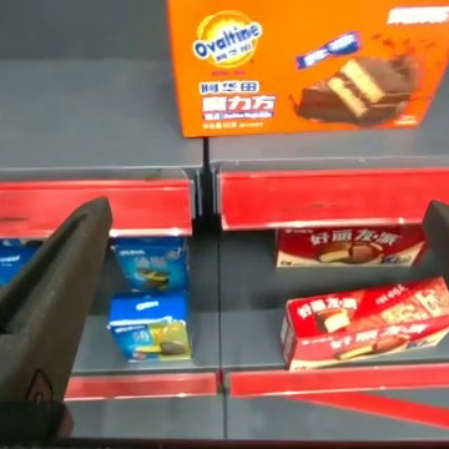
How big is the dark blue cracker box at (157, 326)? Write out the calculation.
Real span: about 9.4 cm
Edges: (109, 328), (186, 325)
Span in the image = sqrt((186 - 109)^2 + (328 - 325)^2) = 77 px
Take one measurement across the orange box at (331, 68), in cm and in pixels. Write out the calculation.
Real span: about 17.3 cm
Edges: (173, 68), (444, 68)
Span in the image = 444 - 173 = 271 px
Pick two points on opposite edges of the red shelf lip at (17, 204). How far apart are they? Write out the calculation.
Real span: about 3.8 cm
Edges: (17, 182), (18, 236)
Span in the image = sqrt((18 - 17)^2 + (236 - 182)^2) = 54 px
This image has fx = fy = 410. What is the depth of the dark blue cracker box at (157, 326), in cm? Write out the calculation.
Depth = focal length * real span / span in the image = 410 * 9.4 / 77 = 50.1 cm
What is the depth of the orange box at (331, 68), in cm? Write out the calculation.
Depth = focal length * real span / span in the image = 410 * 17.3 / 271 = 26.2 cm
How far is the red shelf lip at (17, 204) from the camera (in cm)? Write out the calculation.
Depth = focal length * real span / span in the image = 410 * 3.8 / 54 = 28.9 cm
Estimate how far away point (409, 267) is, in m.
0.691
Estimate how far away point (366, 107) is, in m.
0.284
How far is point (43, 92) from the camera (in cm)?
33.7
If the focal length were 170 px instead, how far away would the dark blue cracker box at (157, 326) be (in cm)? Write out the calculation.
Depth = focal length * real span / span in the image = 170 * 9.4 / 77 = 20.8 cm
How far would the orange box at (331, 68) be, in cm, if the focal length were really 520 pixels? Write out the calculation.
Depth = focal length * real span / span in the image = 520 * 17.3 / 271 = 33.2 cm
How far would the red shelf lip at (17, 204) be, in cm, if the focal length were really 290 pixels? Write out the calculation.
Depth = focal length * real span / span in the image = 290 * 3.8 / 54 = 20.4 cm
